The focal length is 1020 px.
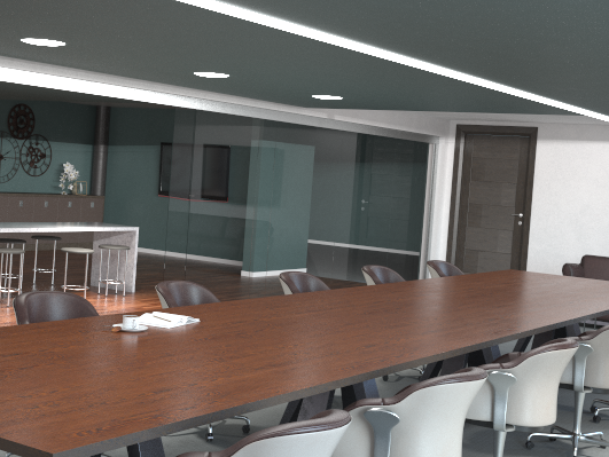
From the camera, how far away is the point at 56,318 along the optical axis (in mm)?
4670

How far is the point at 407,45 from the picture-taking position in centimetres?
481

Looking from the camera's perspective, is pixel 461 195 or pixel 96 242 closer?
pixel 96 242

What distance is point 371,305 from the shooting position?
18.3ft

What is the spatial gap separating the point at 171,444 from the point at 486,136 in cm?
848

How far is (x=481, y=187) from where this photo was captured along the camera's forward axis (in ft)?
41.9

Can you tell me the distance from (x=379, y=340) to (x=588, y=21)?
61.1 inches

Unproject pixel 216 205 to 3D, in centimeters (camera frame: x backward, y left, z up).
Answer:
(-902, 79, 20)

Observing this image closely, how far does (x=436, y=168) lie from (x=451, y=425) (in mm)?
9528

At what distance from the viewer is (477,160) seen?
42.0 ft

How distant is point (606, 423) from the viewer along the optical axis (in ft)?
21.0

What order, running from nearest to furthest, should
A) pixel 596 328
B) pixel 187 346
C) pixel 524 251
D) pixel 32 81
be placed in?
pixel 187 346 < pixel 32 81 < pixel 596 328 < pixel 524 251

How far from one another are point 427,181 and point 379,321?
7888 mm

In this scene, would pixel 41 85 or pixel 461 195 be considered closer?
pixel 41 85

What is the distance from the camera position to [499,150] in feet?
41.4

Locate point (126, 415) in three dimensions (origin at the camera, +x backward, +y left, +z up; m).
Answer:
(-2.75, 0.48, -0.51)

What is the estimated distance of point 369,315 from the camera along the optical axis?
5.16 m

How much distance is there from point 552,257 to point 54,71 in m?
7.14

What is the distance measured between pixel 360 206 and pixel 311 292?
5433 millimetres

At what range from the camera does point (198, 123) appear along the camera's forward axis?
8.69m

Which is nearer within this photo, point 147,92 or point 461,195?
point 147,92

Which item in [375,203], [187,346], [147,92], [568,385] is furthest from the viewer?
[375,203]

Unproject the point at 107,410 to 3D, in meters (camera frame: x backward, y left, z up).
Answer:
(-2.79, 0.54, -0.50)
